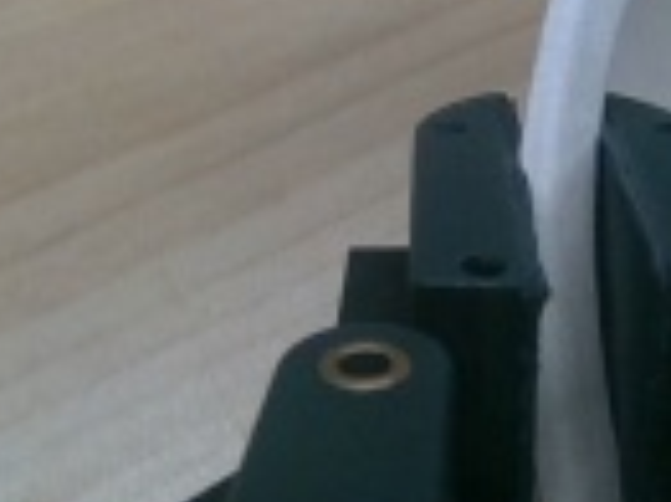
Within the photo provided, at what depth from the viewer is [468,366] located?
79mm

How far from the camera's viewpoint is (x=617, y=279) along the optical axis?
8.9cm

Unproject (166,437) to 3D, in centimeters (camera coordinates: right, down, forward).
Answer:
(-2.6, 2.9, 18.3)

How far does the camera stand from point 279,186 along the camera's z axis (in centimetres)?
20.4

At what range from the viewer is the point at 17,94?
208mm

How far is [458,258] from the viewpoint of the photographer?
0.081 metres

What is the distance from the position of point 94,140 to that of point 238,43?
0.112 feet

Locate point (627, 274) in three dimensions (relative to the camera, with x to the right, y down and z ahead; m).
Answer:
(0.023, 0.002, 0.085)

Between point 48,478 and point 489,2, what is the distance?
124 millimetres

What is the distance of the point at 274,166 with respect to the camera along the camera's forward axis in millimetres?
206

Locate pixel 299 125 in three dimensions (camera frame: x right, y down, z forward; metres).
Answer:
(-0.006, -0.024, 0.210)

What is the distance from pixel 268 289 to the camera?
0.640 ft

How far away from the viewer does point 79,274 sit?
194 mm

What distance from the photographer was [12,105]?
20.7 cm
